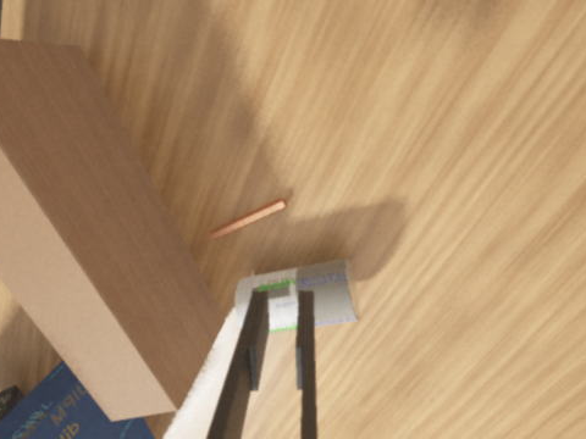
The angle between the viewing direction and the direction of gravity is 25 degrees.
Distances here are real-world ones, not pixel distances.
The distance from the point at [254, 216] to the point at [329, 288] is 6 cm.
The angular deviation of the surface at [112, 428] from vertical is 0 degrees.
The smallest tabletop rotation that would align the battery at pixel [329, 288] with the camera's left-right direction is 17 degrees.
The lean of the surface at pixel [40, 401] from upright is 0 degrees.
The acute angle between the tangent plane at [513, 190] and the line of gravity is 90 degrees.
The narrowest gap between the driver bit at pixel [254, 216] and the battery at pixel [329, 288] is 3 cm.
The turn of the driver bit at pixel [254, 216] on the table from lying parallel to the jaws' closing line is 27 degrees.
